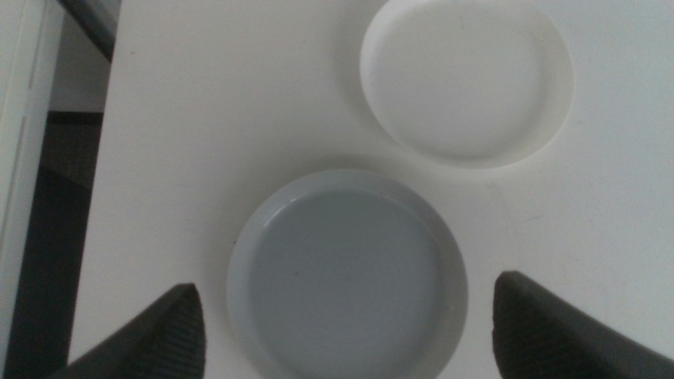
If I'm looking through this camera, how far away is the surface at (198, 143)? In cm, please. Close to 41.5 cm.
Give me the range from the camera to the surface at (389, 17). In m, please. I'd estimate 0.451 m.
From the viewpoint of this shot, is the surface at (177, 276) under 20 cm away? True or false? false
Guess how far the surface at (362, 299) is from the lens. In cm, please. I'd estimate 37.6 cm.
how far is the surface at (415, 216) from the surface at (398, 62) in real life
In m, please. approx 0.145 m
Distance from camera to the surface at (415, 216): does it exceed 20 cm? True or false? true
